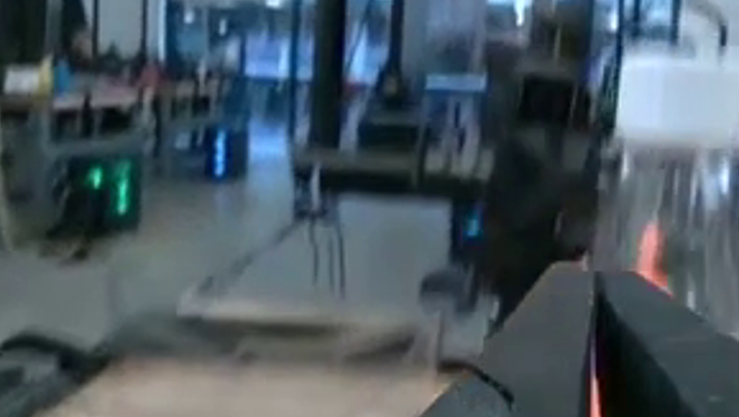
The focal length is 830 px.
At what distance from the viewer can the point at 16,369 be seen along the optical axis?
0.741m

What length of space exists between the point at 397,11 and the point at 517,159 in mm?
615

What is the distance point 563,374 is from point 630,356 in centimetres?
1.5

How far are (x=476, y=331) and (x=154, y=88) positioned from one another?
15.273 ft

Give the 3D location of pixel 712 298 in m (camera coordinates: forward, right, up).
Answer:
(0.180, 0.078, -0.021)

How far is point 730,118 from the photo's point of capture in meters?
0.179

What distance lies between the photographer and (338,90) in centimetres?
129.3

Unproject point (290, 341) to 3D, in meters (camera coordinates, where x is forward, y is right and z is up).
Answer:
(0.811, -0.070, -0.123)

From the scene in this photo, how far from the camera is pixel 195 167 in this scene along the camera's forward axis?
525.4 cm

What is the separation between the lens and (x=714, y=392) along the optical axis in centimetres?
6.7

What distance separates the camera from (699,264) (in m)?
0.180

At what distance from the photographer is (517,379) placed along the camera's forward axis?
7.2 centimetres

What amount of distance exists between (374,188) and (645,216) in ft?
3.433

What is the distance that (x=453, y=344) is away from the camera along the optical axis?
79.4 cm

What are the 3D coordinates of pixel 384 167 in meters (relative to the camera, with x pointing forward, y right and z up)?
(1.218, 0.027, 0.060)

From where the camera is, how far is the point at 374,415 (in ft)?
2.193
